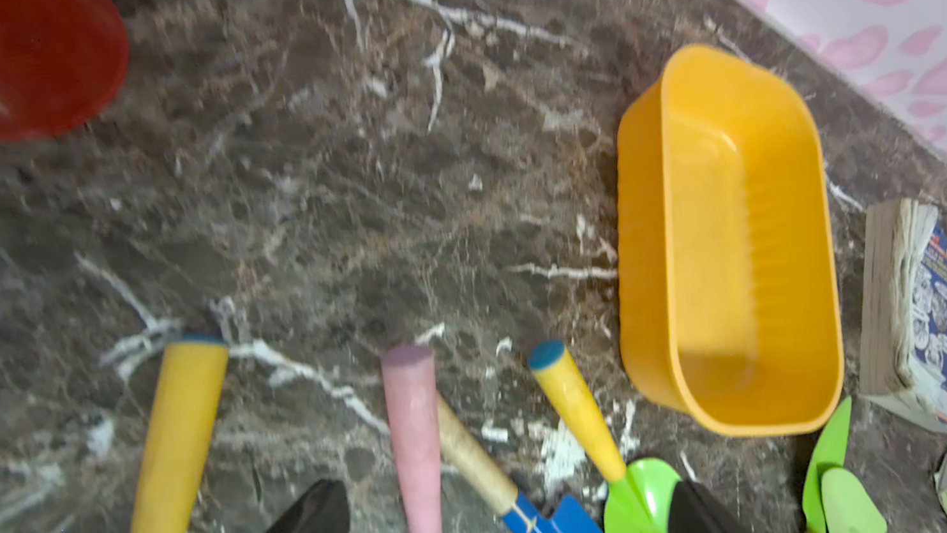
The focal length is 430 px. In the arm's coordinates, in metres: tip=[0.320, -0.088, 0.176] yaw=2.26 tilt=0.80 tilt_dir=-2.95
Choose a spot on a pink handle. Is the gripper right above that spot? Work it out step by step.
Pink handle: at (408, 364)
Where the gripper would land: (386, 422)
Error right in the image ≈ 0.007 m
Error up in the image ≈ 0.026 m
Image right, in the arm's axes = (cos(yaw), sin(yaw)) = (cos(2.26), sin(2.26)) = (-0.636, 0.772)
Image up, in the arm's axes = (-sin(yaw), cos(yaw)) = (-0.772, -0.636)
Move = error right × image right + error up × image up = 0.007 × (-0.636, 0.772) + 0.026 × (-0.772, -0.636) = (-0.025, -0.011) m
Target = tip + move = (0.320, -0.088) + (-0.025, -0.011) = (0.295, -0.099) m
Distance to move = √((-0.025)² + (-0.011)²) = 0.027 m
Lined up (within 0.02 m)? 0.027 ≥ 0.02, so no
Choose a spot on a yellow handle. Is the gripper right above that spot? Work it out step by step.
Yellow handle: at (552, 364)
Where the gripper would land: (386, 422)
Error right in the image ≈ 0.089 m
Error up in the image ≈ 0.026 m
Image right, in the arm's axes = (cos(yaw), sin(yaw)) = (cos(2.26), sin(2.26)) = (-0.636, 0.772)
Image up, in the arm's axes = (-sin(yaw), cos(yaw)) = (-0.772, -0.636)
Move = error right × image right + error up × image up = 0.089 × (-0.636, 0.772) + 0.026 × (-0.772, -0.636) = (-0.077, 0.052) m
Target = tip + move = (0.320, -0.088) + (-0.077, 0.052) = (0.243, -0.036) m
Distance to move = √((-0.077)² + 0.052²) = 0.093 m
Lined up (within 0.02 m)? 0.093 ≥ 0.02, so no
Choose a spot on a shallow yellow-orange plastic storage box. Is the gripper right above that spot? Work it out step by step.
Shallow yellow-orange plastic storage box: at (727, 263)
Where the gripper would land: (386, 422)
Error right in the image ≈ 0.282 m
Error up in the image ≈ 0.103 m
Image right, in the arm's axes = (cos(yaw), sin(yaw)) = (cos(2.26), sin(2.26)) = (-0.636, 0.772)
Image up, in the arm's axes = (-sin(yaw), cos(yaw)) = (-0.772, -0.636)
Move = error right × image right + error up × image up = 0.282 × (-0.636, 0.772) + 0.103 × (-0.772, -0.636) = (-0.259, 0.152) m
Target = tip + move = (0.320, -0.088) + (-0.259, 0.152) = (0.061, 0.064) m
Distance to move = √((-0.259)² + 0.152²) = 0.300 m
Lined up (within 0.02 m)? 0.300 ≥ 0.02, so no
